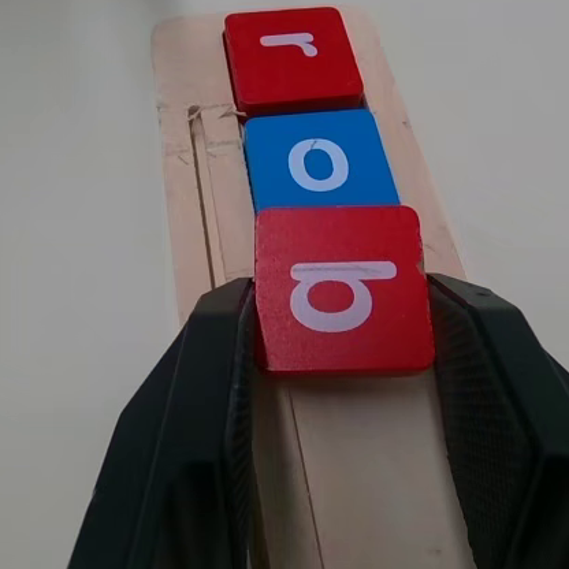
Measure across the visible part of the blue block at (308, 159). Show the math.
True size ≈ 3.2 cm
Endpoints: (248, 163), (385, 156)
Size in the image = sqrt((385 - 248)^2 + (163 - 156)^2) = 137 px
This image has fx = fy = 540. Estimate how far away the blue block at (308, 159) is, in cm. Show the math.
Depth = focal length * true size / size in the image = 540 * 3.2 / 137 = 12.6 cm
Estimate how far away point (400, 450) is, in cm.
9.8
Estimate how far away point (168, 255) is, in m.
0.12
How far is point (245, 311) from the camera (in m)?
0.09
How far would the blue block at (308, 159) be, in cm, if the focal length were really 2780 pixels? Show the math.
Depth = focal length * true size / size in the image = 2780 * 3.2 / 137 = 64.9 cm
